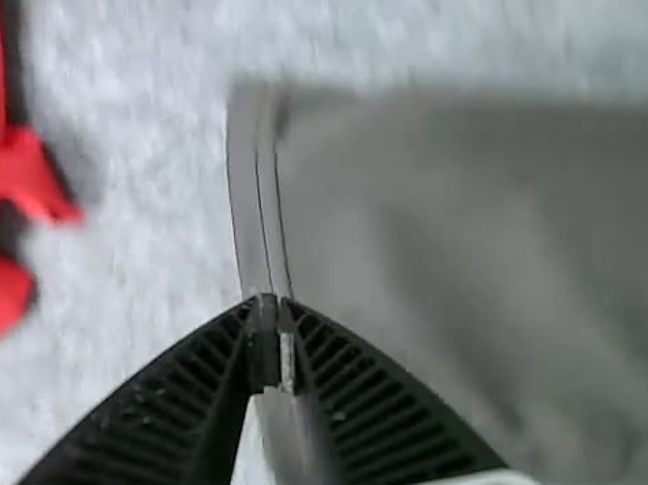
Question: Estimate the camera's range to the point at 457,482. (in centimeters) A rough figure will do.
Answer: 8 centimeters

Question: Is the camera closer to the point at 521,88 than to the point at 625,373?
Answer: Yes

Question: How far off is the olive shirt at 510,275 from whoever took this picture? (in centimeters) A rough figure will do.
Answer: 23 centimeters

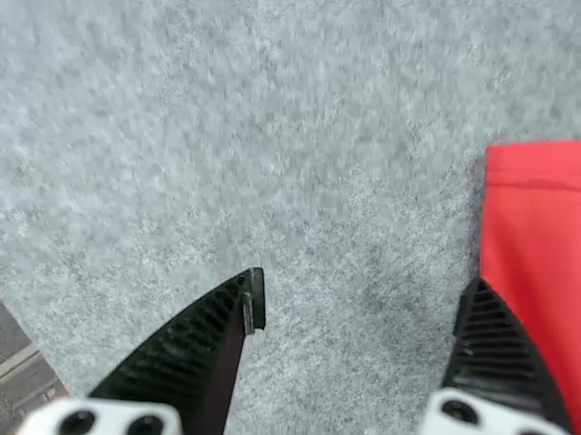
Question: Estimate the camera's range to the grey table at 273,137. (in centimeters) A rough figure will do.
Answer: 22 centimeters

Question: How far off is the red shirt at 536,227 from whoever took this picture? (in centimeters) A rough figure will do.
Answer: 20 centimeters

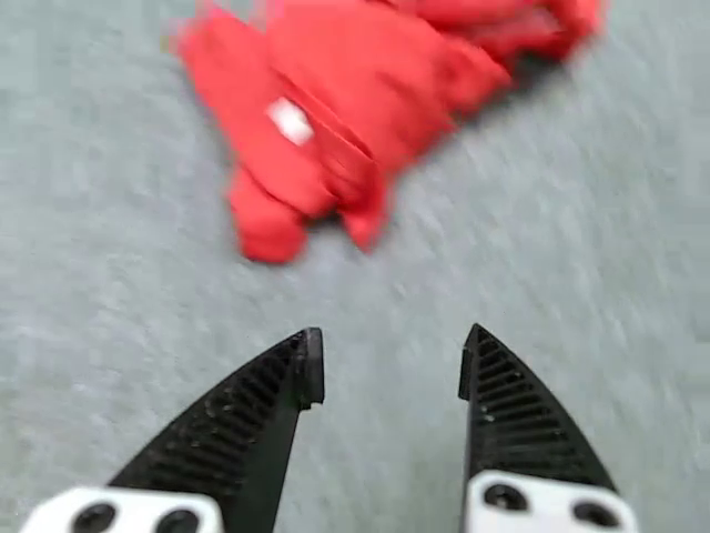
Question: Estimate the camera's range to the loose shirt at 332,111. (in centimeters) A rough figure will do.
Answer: 25 centimeters

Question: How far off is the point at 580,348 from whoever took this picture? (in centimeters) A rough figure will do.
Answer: 29 centimeters

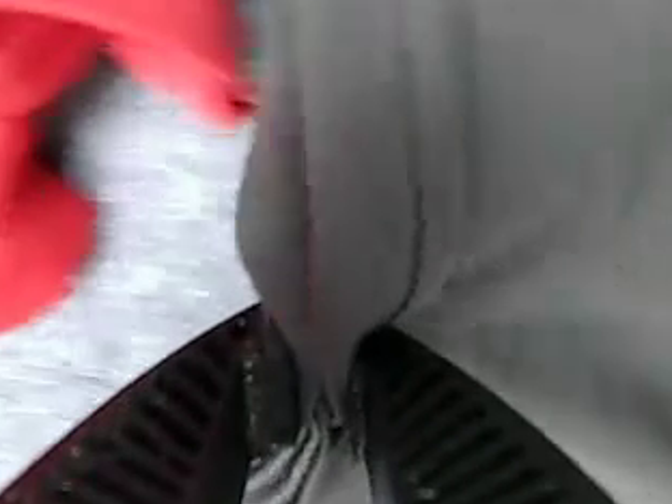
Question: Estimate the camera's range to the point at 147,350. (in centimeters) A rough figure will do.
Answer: 18 centimeters

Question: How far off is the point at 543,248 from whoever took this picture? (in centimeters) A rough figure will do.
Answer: 15 centimeters

